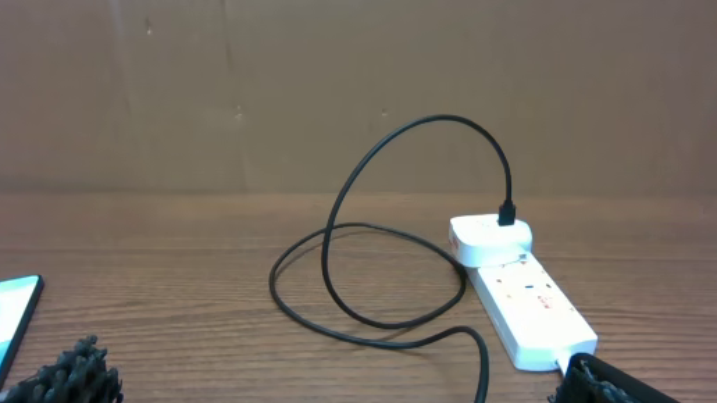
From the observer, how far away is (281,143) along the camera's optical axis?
2.007 ft

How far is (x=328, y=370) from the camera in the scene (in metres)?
0.33

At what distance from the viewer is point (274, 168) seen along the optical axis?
628 mm

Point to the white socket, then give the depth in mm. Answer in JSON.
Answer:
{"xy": [524, 295], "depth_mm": 374}

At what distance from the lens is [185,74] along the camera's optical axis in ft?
1.90

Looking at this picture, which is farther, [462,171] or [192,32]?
[462,171]

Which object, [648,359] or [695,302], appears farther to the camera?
[695,302]

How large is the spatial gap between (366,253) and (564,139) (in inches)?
12.32

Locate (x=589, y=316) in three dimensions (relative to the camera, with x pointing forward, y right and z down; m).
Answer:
(0.388, 0.198, 0.098)

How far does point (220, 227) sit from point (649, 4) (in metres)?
0.56

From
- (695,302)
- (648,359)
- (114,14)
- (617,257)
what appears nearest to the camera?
(648,359)

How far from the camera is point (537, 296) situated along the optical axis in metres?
0.37

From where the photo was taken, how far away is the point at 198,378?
0.33m

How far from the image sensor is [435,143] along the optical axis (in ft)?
1.98

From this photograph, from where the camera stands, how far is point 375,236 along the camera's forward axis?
516 mm

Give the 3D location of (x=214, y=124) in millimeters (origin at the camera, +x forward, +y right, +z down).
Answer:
(604, -194, -104)

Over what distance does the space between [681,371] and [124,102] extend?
2.175 feet

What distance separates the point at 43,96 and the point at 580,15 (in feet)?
2.27
